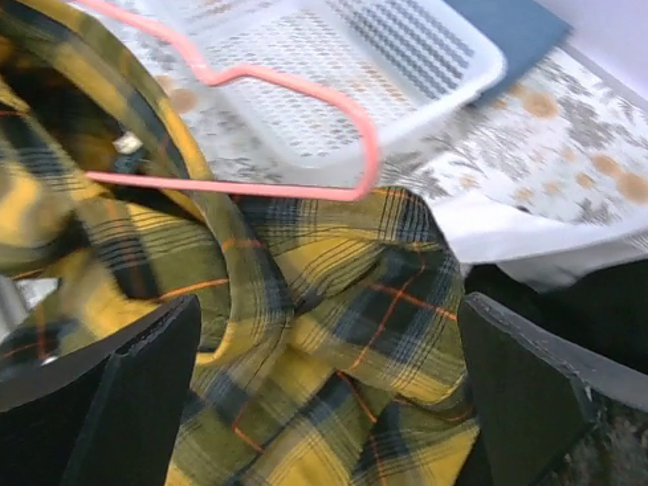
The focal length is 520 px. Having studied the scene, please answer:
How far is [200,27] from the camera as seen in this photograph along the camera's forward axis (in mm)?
637

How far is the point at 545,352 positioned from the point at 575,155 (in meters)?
0.565

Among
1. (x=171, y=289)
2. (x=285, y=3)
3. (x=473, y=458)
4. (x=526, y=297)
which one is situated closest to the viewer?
(x=171, y=289)

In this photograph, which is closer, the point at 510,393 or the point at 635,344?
the point at 510,393

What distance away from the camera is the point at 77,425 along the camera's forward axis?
0.079m

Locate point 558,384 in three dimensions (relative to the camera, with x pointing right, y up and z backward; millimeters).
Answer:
(38, -23, -83)

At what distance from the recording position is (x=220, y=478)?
319 mm

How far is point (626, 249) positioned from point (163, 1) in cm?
50.3

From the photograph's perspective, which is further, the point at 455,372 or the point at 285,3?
the point at 285,3

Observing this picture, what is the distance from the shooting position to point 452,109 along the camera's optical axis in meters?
0.475

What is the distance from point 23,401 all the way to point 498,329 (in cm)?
9.0

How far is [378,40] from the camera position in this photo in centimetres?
63.2

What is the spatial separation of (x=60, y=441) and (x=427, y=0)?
0.580 meters

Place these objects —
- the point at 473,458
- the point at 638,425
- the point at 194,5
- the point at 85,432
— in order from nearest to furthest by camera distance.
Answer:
1. the point at 638,425
2. the point at 85,432
3. the point at 473,458
4. the point at 194,5

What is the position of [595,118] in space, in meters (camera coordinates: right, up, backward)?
(0.331, 0.152, -0.620)

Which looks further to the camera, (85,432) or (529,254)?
(529,254)

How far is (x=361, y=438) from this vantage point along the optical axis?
34.0 centimetres

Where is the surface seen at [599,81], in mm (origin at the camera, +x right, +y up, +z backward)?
(356, 209, -656)

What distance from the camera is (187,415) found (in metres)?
0.329

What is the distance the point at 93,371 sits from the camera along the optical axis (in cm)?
8.9

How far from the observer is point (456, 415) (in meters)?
0.353

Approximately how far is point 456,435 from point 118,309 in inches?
9.90

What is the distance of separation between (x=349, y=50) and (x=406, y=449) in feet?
1.609
